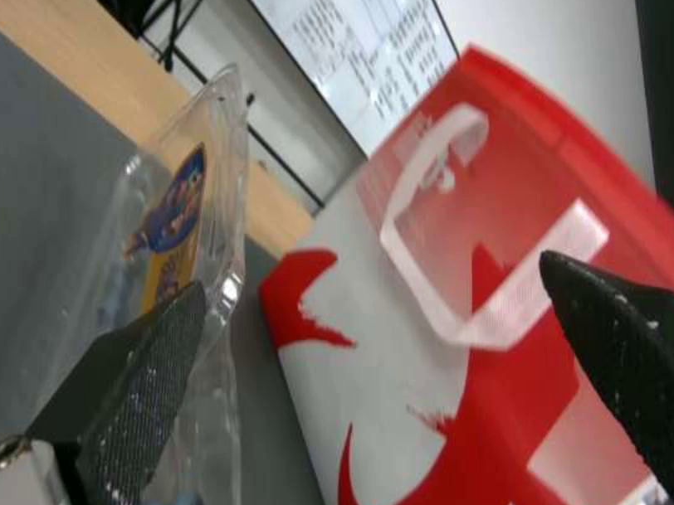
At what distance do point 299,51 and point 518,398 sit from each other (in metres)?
2.568

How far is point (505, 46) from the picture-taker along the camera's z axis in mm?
2952

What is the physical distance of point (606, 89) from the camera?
11.208 ft

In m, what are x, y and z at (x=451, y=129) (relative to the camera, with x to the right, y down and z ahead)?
(0.086, -0.069, 0.303)

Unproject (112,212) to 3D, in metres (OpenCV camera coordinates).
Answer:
(-0.169, -0.023, 0.302)

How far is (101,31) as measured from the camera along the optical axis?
485 millimetres

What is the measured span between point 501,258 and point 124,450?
0.811ft

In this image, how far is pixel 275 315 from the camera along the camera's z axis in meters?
0.406

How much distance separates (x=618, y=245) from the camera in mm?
234

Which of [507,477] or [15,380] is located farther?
[507,477]

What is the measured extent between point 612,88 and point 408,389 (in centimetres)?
404.0

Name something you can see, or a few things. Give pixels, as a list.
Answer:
- upright lid (186, 208)

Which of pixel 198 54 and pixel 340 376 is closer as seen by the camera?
pixel 340 376

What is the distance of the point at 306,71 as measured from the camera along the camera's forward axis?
2670 mm

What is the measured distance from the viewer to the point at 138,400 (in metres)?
0.080

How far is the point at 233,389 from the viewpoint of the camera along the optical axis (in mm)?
269

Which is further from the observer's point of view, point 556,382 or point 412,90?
point 412,90

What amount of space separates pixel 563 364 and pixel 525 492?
0.062 meters
